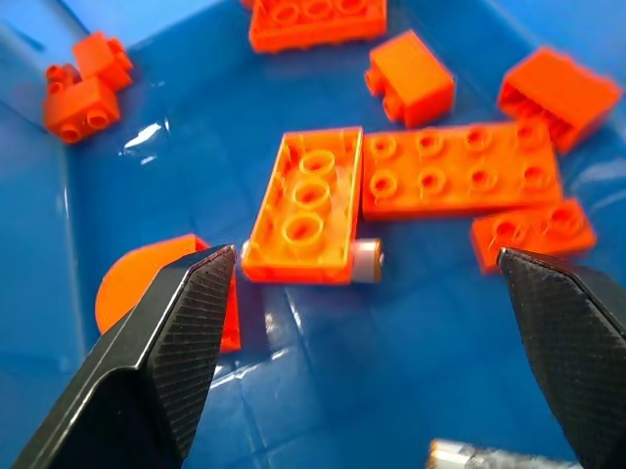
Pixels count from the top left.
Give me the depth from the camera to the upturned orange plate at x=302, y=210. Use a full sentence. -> From where the picture was taken, the upturned orange plate at x=302, y=210 is about 13.1 centimeters away.
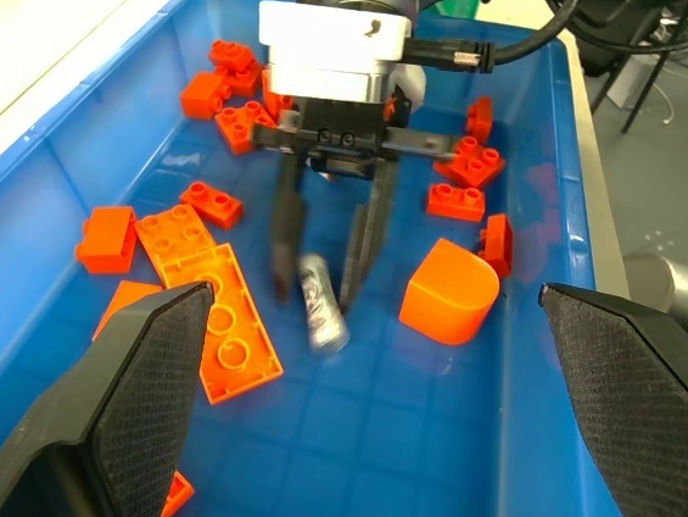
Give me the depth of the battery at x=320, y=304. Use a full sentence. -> From where the picture was taken, the battery at x=320, y=304 is about 21.1 centimeters away.
